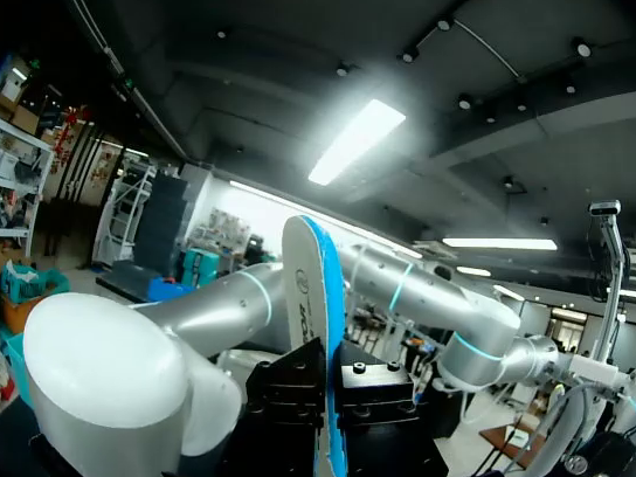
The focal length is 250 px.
Query: Check whether the distance from the camera to the spot at pixel 517,274 is below 7 metres.
Result: yes
Query: Checking: how far is the spot at pixel 241,126 from my camera right now, in meters? Just the number.
Result: 3.43
Query: How far off is the spot at pixel 269,167 from whoever took this picture, in meters? Just the number.
Result: 4.42
Query: whats closer to the camera the spot at pixel 247,347 or the spot at pixel 253,153
Result: spot at pixel 247,347
Query: Which of the two, the spot at pixel 467,316 or the spot at pixel 348,91, is further from the camera?
Result: spot at pixel 348,91
Query: In the actual world, the spot at pixel 241,126 is how far from the spot at pixel 467,316, in meters? Just the number.
Result: 3.86
